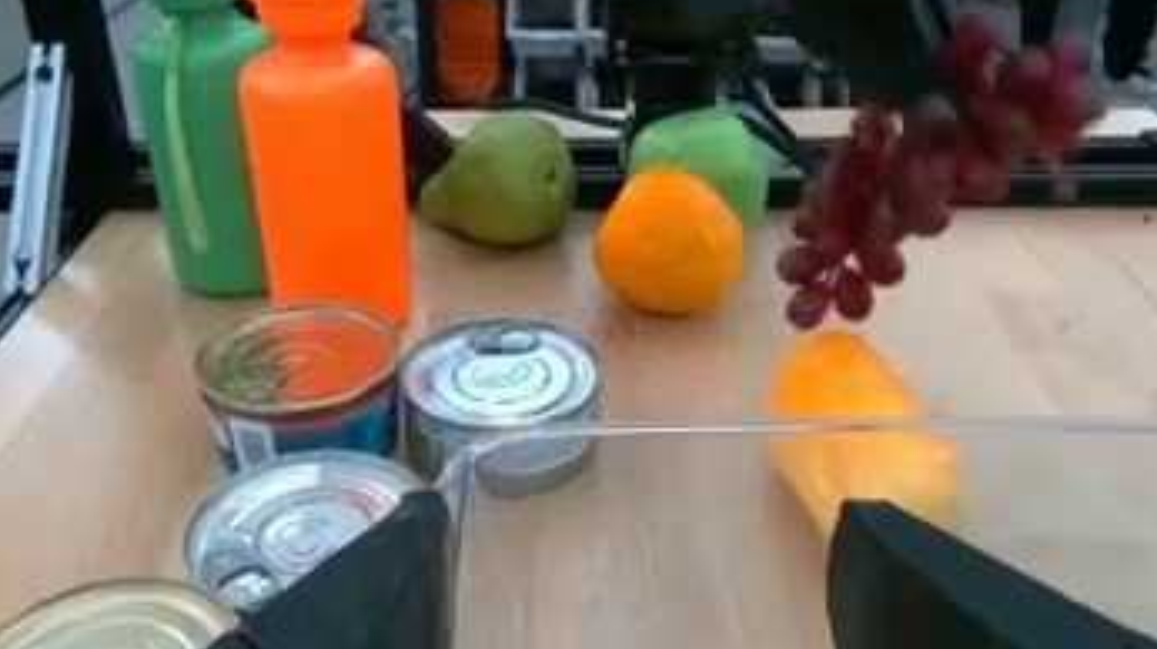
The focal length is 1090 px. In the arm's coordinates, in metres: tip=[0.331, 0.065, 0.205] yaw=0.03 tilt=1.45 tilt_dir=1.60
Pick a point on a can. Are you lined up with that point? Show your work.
Can: pixel (108, 633)
Where the gripper would land if it went straight down: below the image
Gap right in the image ≈ -0.142 m
Gap up in the image ≈ 0.155 m
Image right, in the arm's axes = (cos(yaw), sin(yaw)) = (cos(0.03), sin(0.03)) = (1.000, 0.030)
Image up, in the arm's axes = (-sin(yaw), cos(yaw)) = (-0.030, 1.000)
Move = gap right * image right + gap up * image up = -0.142 * (1.000, 0.030) + 0.155 * (-0.030, 1.000) = (-0.147, 0.151) m
Goal = tip + move = (0.331, 0.065) + (-0.147, 0.151) = (0.184, 0.216) m
Length of the move = sqrt((-0.147)^2 + 0.151^2) = 0.211 m
Lined up (within 0.02 m)? 0.211 >= 0.02, so no
